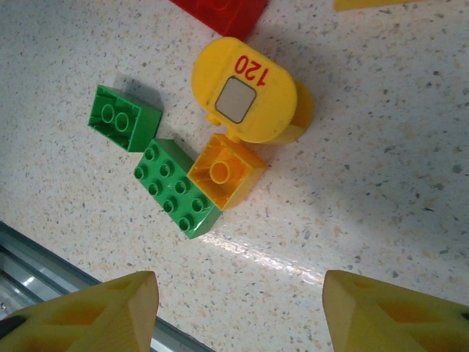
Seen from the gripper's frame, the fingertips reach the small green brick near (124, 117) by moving eighty millimetres to the left, twenty-two millimetres up and one hundred thirty millimetres forward.
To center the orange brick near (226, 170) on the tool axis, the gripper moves seven millimetres to the left and three millimetres up.
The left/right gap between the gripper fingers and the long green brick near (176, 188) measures thirty-eight millimetres to the left.
